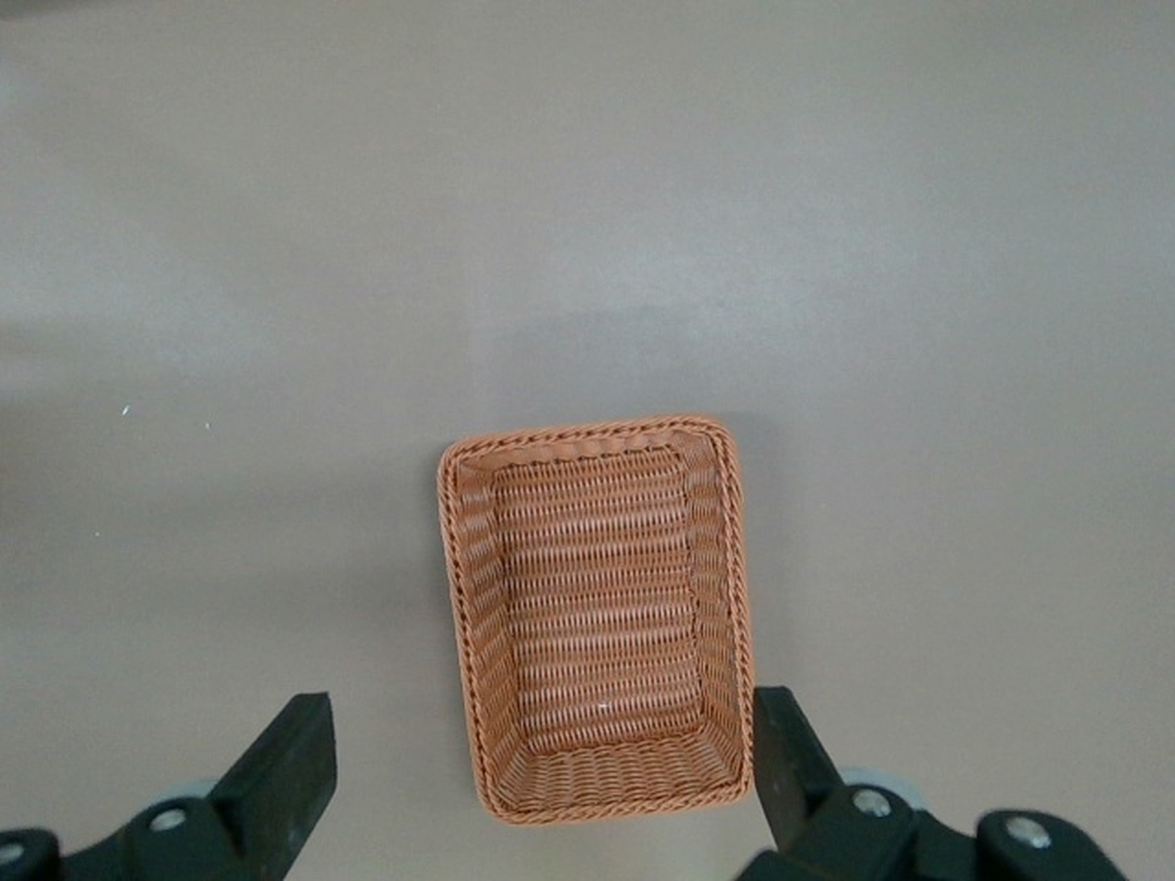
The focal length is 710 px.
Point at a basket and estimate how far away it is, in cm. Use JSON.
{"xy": [593, 536], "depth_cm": 63.1}
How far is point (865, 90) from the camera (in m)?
0.592
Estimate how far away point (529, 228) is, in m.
0.606
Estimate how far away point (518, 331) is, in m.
0.616
